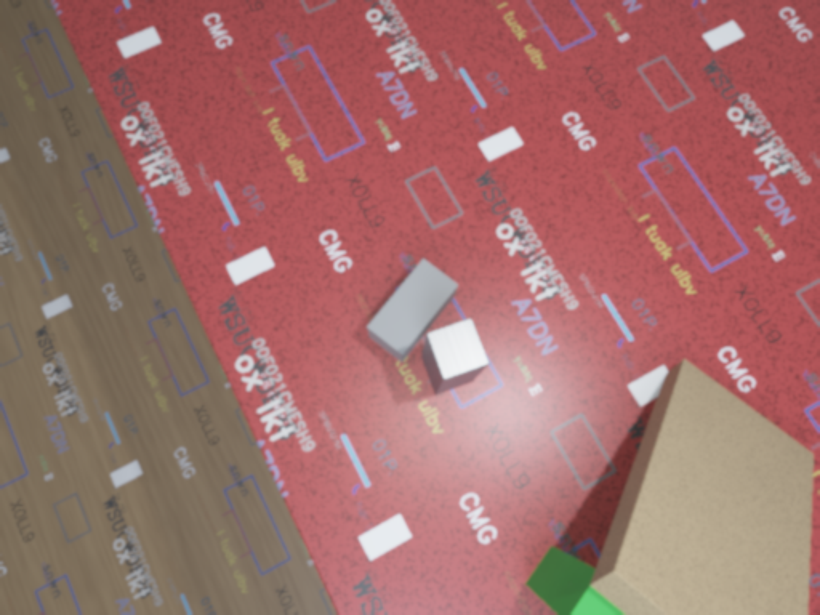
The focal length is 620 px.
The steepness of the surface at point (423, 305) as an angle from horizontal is 0°.
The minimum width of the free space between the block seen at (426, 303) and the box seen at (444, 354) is 0.4 in.
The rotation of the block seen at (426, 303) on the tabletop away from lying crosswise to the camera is 52°.
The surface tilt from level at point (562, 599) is 90°.
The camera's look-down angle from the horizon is 76°.
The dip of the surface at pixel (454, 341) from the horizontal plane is 0°.
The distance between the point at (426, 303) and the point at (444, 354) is 3.2 in.
